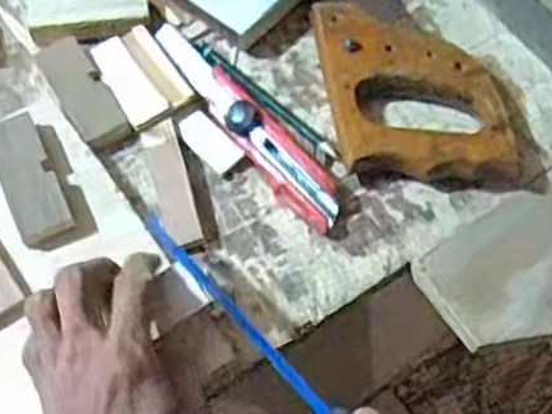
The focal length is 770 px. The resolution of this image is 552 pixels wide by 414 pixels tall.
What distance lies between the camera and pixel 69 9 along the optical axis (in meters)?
0.546

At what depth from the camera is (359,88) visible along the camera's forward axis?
19.86 inches

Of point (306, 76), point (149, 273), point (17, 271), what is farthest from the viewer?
point (306, 76)

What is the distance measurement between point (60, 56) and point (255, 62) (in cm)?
13.5

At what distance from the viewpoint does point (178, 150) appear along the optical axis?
0.491 m

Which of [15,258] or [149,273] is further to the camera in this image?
[15,258]

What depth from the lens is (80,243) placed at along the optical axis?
0.448 meters

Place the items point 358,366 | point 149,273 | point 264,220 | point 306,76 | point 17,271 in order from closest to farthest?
1. point 149,273
2. point 17,271
3. point 264,220
4. point 306,76
5. point 358,366

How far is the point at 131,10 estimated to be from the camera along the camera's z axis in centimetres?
54.1

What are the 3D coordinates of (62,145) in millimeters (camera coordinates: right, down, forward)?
(-134, -39, 480)

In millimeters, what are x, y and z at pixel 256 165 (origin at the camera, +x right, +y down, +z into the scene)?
(-12, -26, 493)

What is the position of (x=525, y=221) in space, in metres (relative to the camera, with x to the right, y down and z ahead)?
(0.158, 0.009, 0.492)

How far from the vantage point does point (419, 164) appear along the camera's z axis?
0.477 m

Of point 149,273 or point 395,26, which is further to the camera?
point 395,26

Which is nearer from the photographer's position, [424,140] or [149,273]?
[149,273]

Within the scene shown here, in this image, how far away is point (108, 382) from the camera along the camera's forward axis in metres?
0.355

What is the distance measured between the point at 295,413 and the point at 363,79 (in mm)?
830

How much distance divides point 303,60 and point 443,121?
0.105 metres

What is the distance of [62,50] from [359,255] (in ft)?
0.809

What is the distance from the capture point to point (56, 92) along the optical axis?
1.652ft

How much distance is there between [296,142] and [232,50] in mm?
97

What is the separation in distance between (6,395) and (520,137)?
0.357 meters

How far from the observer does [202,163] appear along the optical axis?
0.495 m
